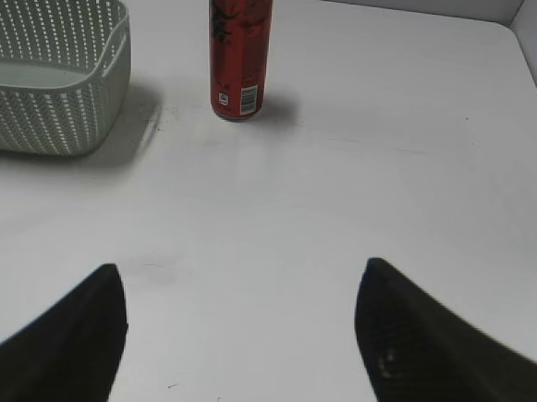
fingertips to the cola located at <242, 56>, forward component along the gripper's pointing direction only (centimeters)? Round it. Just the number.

32

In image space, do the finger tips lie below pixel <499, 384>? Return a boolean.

false

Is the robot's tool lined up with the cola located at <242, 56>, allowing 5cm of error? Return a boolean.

true

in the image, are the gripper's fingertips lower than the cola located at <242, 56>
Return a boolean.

true

